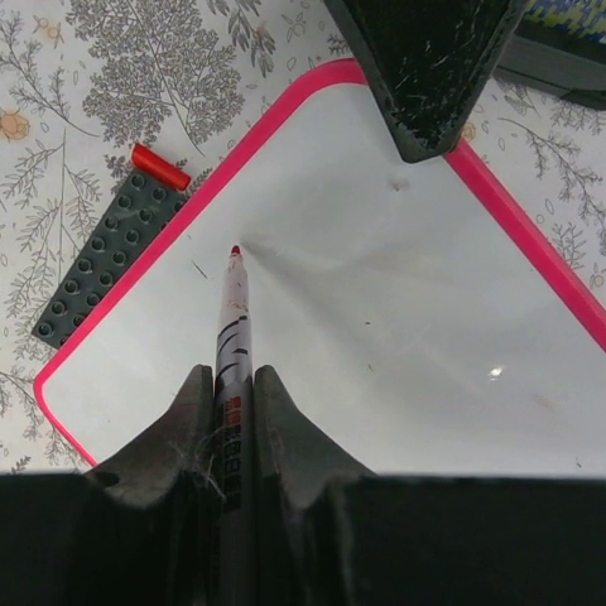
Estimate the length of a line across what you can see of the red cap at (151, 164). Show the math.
True size ~ 4.2 cm
Opposite edges: (131, 152), (188, 185)
Size in the image = sqrt((188 - 131)**2 + (185 - 152)**2) = 66 px
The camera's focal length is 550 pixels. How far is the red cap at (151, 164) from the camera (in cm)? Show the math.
Distance from the camera = focal length * true size / size in the image = 550 * 4.2 / 66 = 35.0 cm
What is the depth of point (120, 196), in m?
0.351
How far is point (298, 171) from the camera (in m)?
0.174
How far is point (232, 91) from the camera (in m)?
0.368
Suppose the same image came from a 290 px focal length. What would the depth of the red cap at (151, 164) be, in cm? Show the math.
Distance from the camera = focal length * true size / size in the image = 290 * 4.2 / 66 = 18.5 cm
